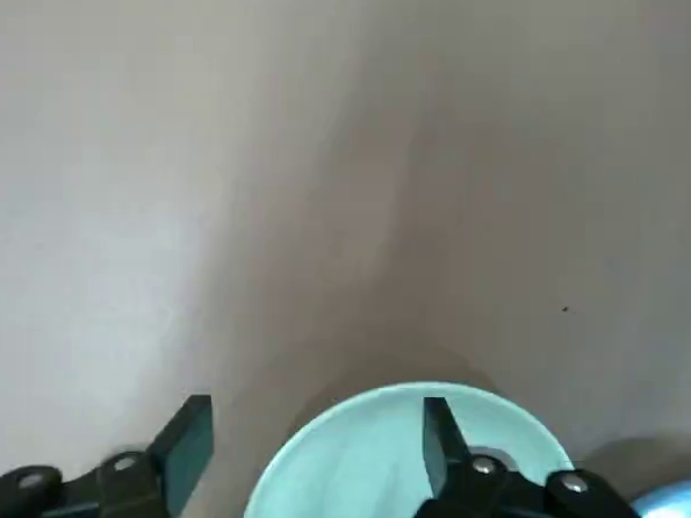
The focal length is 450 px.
1. What is the depth value of the green plate at pixel x=353, y=473? Roughly is fine. Tell me briefly.
The green plate at pixel x=353, y=473 sits about 27cm away.
2. Point x=517, y=96 is how far from the camera? Roughly is fine. Tell me briefly.
Around 26cm.
3. Looking at this photo, what's the depth of point x=410, y=275? Roughly is fine. Tell me briefly.
Its depth is about 27cm.
4. Estimate the camera's range to point x=239, y=107. Roughly is fine. Tell me briefly.
Maybe 25cm.
5. point x=51, y=95 or point x=466, y=502 nearer to camera
Tell me briefly.
Point x=466, y=502, it seems.
6. I want to know how far the green plate at pixel x=353, y=473 is from point x=469, y=251. Roughly is fine. Tell me briefly.
roughly 15cm
7. What distance separates point x=469, y=251 from the camera? Roughly is fine. Tell me briefly.
It's roughly 27cm from the lens.
